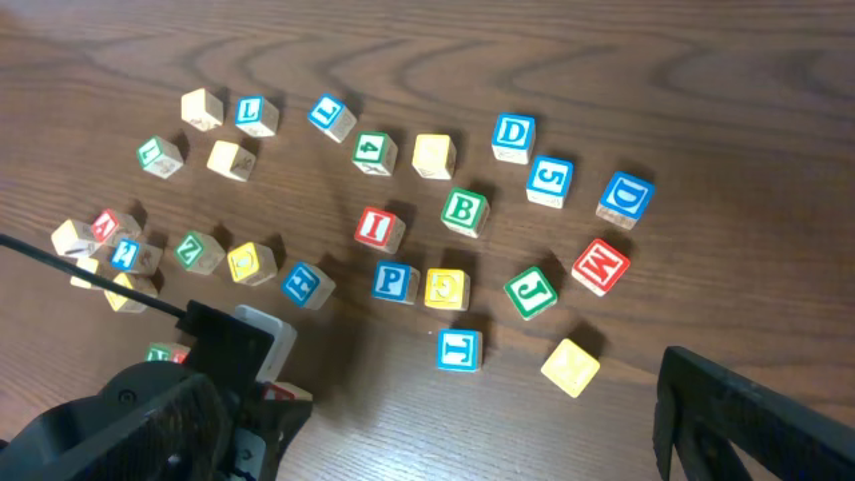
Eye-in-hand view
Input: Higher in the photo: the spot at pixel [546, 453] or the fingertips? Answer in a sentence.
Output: In the photo, the fingertips appear higher than the spot at pixel [546, 453].
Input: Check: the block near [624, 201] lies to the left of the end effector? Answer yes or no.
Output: No
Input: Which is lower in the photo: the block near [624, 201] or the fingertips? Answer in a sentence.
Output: The fingertips are lower in the photo.
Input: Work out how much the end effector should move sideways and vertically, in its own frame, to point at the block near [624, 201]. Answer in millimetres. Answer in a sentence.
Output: The sideways and vertical offset from the gripper's axis to the block near [624, 201] is 148 millimetres to the right and 36 millimetres down.
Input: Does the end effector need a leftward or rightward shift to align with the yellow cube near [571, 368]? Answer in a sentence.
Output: With respect to the fingers, the yellow cube near [571, 368] is located on the right.
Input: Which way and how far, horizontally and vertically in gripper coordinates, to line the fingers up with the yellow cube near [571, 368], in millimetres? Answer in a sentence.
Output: To center the yellow cube near [571, 368] on the tool axis, the gripper moves 103 millimetres to the right and 139 millimetres down.
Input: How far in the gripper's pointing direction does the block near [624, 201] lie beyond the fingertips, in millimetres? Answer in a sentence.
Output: To be level with the block near [624, 201], the gripper must still advance 233 millimetres.
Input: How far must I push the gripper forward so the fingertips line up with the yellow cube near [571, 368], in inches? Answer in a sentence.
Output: Along the gripper's pointing direction, the yellow cube near [571, 368] lies ahead of the fingertips by 6.7 inches.
